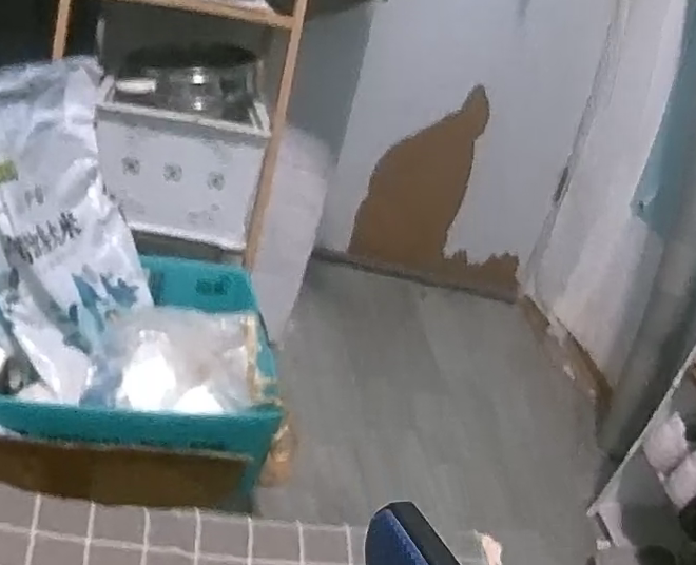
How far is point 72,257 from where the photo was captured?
0.64m

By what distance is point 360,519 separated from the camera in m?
1.05

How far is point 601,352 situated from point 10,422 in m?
1.59

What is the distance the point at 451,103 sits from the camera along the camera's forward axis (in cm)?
168.8

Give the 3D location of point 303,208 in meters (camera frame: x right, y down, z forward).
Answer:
(-0.082, -0.140, 1.232)

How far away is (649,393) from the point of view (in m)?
1.40

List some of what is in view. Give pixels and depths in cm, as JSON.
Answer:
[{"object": "rice sack", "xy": [36, 222], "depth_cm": 60.6}, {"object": "teal crate", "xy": [110, 407], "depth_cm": 56.3}]

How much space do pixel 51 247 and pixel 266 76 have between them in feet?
1.78

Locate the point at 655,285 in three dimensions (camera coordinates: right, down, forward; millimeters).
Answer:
(740, -8, 1419)

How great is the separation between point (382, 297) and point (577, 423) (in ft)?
2.03

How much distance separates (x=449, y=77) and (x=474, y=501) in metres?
1.04

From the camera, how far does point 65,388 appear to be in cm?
59.5

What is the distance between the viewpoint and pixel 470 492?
3.936ft

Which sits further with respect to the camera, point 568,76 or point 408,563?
point 568,76

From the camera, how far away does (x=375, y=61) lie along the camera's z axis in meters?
1.59

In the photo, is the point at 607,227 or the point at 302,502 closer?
the point at 302,502

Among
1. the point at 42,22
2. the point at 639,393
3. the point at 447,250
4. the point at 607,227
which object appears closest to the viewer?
the point at 42,22

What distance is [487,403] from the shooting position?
1491 mm
